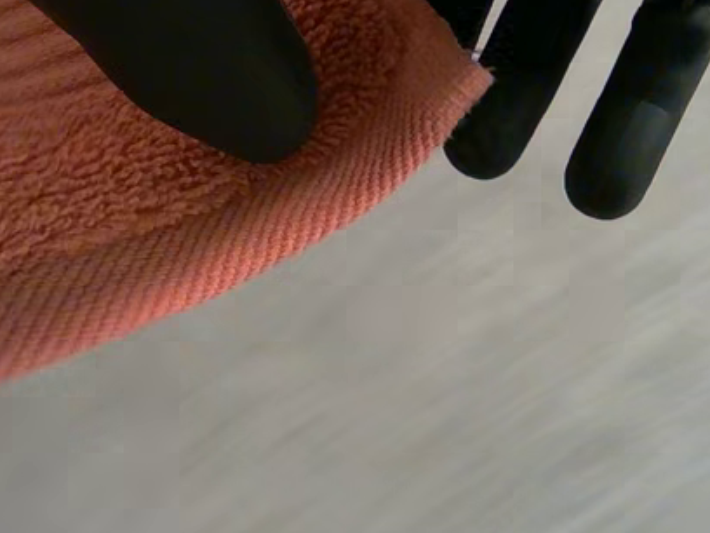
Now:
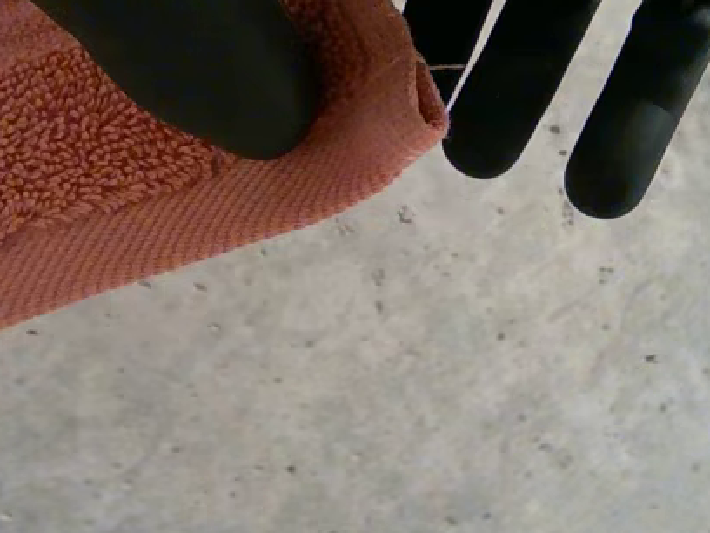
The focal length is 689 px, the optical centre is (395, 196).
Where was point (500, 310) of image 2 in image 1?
[652, 266]
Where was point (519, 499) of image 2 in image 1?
[657, 447]
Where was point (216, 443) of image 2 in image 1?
[378, 369]
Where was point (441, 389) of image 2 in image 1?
[587, 337]
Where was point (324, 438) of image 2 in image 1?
[474, 373]
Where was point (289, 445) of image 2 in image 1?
[442, 376]
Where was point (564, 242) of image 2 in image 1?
out of view
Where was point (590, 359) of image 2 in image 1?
out of view
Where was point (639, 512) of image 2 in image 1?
out of view
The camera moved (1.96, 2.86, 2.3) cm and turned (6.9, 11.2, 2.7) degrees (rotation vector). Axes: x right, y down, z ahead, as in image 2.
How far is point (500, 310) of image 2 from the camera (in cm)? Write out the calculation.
Match in image 1: (652, 266)
Lens distortion: small
Without the rotation = (652, 266) rotated by (-6.9, -11.2, -2.7) degrees = (515, 337)
Parallax in y = 337 − 310 = 27 px
Pixels from centre = 337 − 196 = 141 px
Depth = (focal length × move down − pixels from centre × move ahead) / parallax = (689 × 2.86 − 141 × 2.3) / 27 = (1970.54 − 324.3) / 27 = 1646.24 / 27 = 61.0 cm
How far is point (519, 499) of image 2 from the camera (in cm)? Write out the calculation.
Match in image 1: (657, 447)
Lens distortion: small
Without the rotation = (657, 447) rotated by (-6.9, -11.2, -2.7) degrees = (534, 519)
Parallax in y = 519 − 499 = 20 px
Pixels from centre = 519 − 196 = 323 px
Depth = (focal length × move down − pixels from centre × move ahead) / parallax = (689 × 2.86 − 323 × 2.3) / 20 = (1970.54 − 742.9) / 20 = 1227.64 / 20 = 61.4 cm
